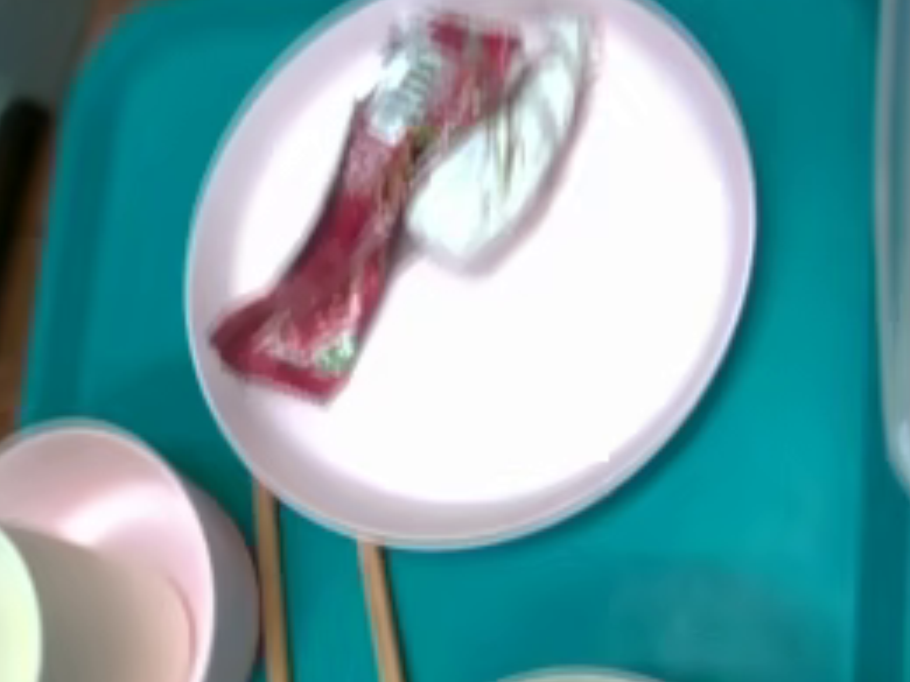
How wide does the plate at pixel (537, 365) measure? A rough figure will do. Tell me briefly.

I'd estimate 19 centimetres.

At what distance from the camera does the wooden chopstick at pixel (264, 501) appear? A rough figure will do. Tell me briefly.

About 38 centimetres from the camera.

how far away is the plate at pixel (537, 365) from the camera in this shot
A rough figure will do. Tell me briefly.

Close to 35 centimetres.

